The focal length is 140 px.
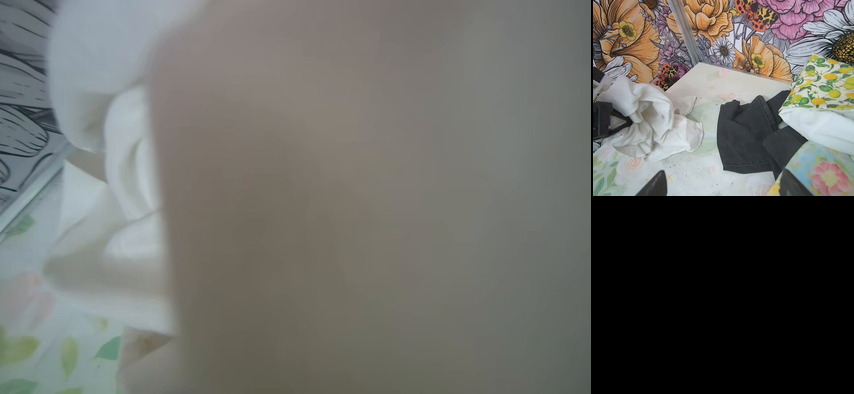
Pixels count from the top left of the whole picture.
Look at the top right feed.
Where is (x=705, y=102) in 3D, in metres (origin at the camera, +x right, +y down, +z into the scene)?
(-0.068, 0.016, 0.532)

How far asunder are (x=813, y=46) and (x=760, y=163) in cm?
33.1

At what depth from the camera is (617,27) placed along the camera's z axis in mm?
494

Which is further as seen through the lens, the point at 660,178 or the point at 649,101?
the point at 649,101

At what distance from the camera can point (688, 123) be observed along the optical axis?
43.5 centimetres

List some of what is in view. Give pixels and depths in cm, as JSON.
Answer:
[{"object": "table", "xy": [699, 182], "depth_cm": 34.8}, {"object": "cloth", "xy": [659, 123], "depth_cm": 38.5}]

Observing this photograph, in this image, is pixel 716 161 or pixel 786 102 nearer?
pixel 786 102

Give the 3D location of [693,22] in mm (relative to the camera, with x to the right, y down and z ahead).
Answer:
(-141, -323, 656)

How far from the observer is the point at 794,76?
504 millimetres

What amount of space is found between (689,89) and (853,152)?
529 mm

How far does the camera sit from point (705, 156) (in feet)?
1.274

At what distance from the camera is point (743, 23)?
49.9 cm

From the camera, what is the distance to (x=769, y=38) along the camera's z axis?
1.547 ft

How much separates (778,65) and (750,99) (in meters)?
0.160

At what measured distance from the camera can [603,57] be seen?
489 mm

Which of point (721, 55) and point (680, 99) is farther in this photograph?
point (721, 55)

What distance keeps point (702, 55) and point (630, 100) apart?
50.4 centimetres

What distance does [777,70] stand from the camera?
0.529 meters
